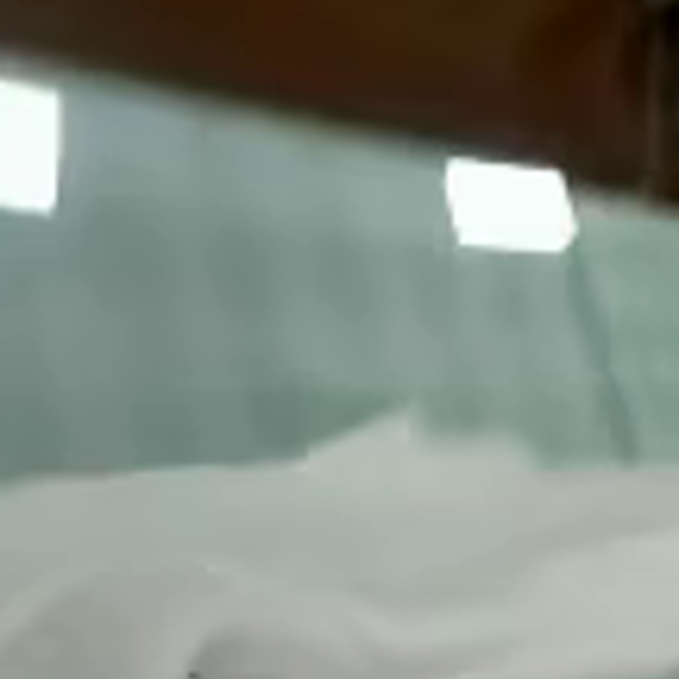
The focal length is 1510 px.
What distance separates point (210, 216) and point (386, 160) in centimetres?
16.2

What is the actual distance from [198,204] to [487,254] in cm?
23.6

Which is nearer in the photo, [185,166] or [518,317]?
[185,166]

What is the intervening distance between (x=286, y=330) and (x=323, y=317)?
3.1 cm

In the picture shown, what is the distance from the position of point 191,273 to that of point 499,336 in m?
0.24

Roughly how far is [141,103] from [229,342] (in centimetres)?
11.5

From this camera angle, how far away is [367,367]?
75.5 centimetres

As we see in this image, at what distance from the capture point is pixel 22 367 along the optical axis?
1.912ft

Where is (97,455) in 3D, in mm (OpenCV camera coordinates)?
(-97, 46, 600)

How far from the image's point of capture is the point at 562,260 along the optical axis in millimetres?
944

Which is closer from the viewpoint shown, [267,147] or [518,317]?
[267,147]

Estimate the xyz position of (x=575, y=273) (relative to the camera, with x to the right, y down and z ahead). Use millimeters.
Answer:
(142, -39, 949)

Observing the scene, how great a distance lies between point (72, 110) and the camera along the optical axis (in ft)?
2.16

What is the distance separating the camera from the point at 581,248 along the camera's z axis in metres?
0.97

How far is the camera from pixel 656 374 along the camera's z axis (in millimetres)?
987

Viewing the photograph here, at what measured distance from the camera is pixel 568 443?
2.876ft

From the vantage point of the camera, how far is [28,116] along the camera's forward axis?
2.098ft

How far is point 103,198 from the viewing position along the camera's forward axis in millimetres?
646

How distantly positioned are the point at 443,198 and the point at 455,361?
0.341 ft

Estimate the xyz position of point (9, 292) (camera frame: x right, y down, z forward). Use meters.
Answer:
(-0.129, -0.019, 0.589)
